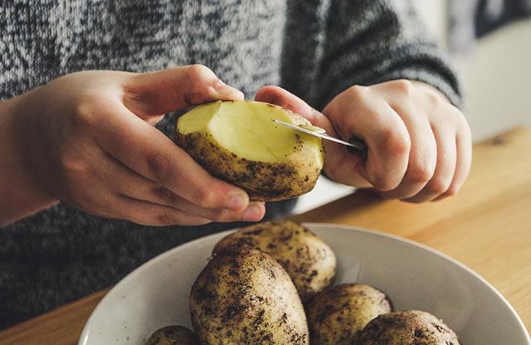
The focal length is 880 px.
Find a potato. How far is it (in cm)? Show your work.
Location: (252, 147)
Endpoints: (179, 120), (320, 172)
Size in pixels = √((320 - 179)² + (172 - 120)²) = 150 px
Physical size ≈ 8.9 cm
Distance from the camera = focal length · physical size / size in pixels = 880 · 8.9 / 150 = 52.2 cm
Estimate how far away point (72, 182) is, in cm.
53.8
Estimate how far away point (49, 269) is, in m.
0.75
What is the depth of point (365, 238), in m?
0.64
